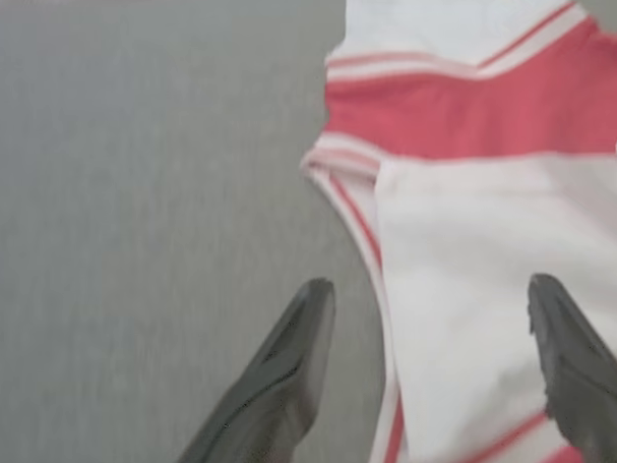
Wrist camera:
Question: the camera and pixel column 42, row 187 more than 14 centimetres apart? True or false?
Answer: True

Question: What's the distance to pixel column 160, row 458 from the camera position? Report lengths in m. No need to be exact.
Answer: 0.16 metres

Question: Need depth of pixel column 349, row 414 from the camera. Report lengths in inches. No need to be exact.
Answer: 6 inches

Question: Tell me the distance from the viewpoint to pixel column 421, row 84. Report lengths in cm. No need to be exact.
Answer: 25 centimetres

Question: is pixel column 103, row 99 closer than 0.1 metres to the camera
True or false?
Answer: False

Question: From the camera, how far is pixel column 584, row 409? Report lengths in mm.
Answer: 68 millimetres

